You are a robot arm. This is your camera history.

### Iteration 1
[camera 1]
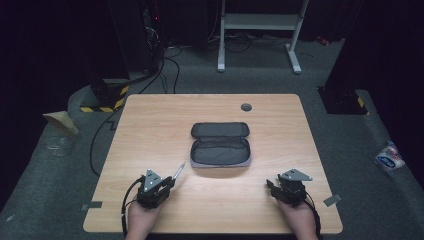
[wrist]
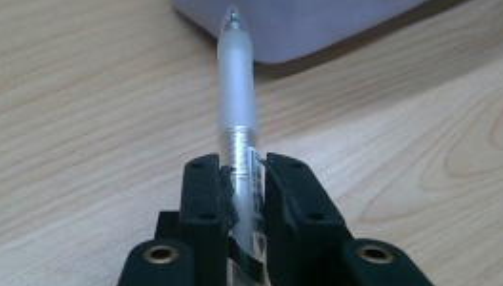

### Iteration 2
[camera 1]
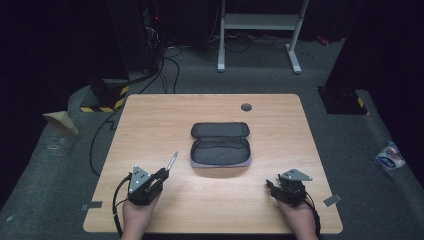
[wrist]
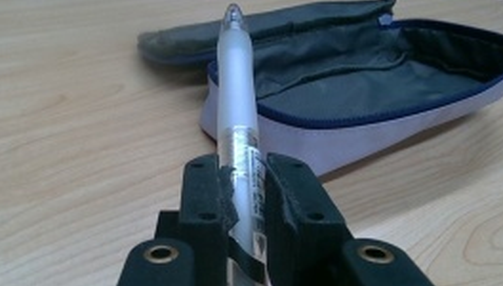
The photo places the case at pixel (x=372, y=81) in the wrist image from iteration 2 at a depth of thirty-four centimetres.
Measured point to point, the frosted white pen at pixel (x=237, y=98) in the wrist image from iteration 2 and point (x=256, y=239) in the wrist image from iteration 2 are six centimetres apart.
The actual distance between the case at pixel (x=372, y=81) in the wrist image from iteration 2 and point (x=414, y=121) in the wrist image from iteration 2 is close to eleven centimetres.
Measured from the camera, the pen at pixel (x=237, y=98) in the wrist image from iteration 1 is fourteen centimetres away.
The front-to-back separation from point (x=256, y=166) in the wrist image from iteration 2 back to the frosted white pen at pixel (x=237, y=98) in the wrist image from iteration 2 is two centimetres.
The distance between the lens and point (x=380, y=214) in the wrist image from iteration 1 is sixteen centimetres.
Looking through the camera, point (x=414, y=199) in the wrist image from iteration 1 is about seventeen centimetres away.
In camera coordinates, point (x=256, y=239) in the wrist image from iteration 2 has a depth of ten centimetres.
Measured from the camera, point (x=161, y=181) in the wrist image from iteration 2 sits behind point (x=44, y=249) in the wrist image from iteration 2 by five centimetres.
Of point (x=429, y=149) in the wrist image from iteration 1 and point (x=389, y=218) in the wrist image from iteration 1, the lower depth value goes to point (x=389, y=218) in the wrist image from iteration 1.
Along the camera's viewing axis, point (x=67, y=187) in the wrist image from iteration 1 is fifteen centimetres out.
